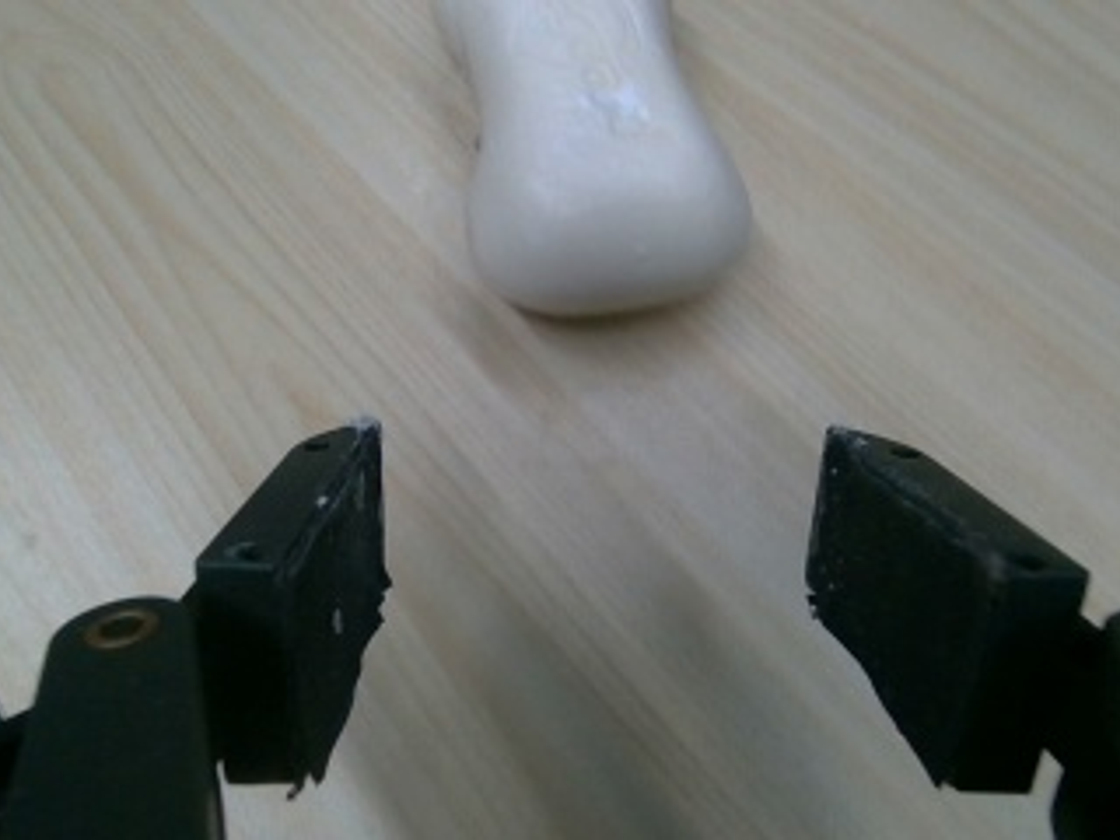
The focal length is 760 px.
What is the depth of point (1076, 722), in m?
0.07
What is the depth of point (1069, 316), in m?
0.16
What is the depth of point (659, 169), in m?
0.13
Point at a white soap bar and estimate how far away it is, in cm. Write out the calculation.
Location: (610, 208)
Endpoints: (477, 164), (708, 129)
Size in the image = √((708 - 477)² + (164 - 129)²) = 234 px
Real size ≈ 4.2 cm
Distance = focal length · real size / size in the image = 760 · 4.2 / 234 = 13.6 cm
